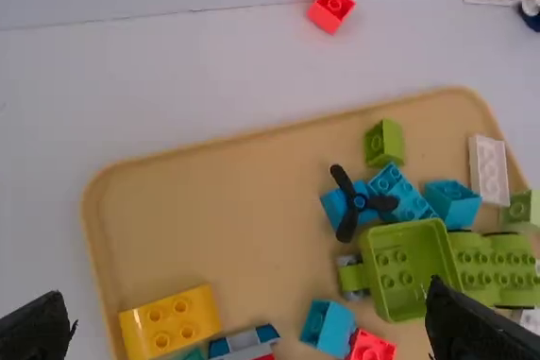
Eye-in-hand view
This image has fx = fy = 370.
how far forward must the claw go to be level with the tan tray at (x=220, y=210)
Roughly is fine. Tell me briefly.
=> Estimated 171 millimeters.
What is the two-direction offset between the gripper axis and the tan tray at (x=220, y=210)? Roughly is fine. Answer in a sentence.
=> Move 20 millimeters to the left and 76 millimeters down.
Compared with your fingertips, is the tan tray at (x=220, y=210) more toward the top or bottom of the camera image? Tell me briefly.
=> The tan tray at (x=220, y=210) is closer to the top edge than the fingertips.
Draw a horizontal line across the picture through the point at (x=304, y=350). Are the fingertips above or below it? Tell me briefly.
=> The fingertips appear above the point at (x=304, y=350) in the picture.
